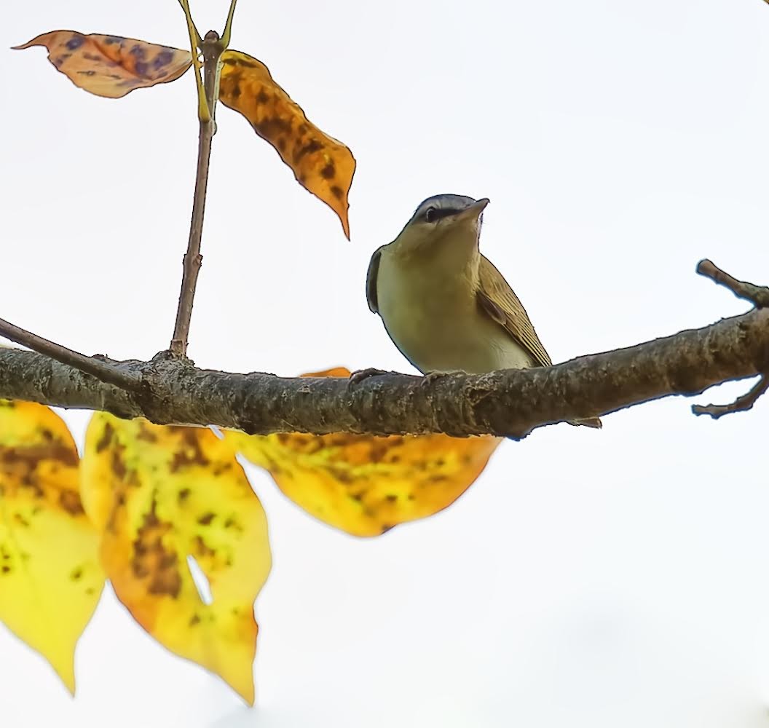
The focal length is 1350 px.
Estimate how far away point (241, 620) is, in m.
0.441
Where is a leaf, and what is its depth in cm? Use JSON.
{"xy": [175, 525], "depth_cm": 43.7}
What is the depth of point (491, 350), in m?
0.509
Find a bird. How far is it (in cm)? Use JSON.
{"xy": [451, 295], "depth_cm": 50.3}
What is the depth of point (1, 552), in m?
0.436
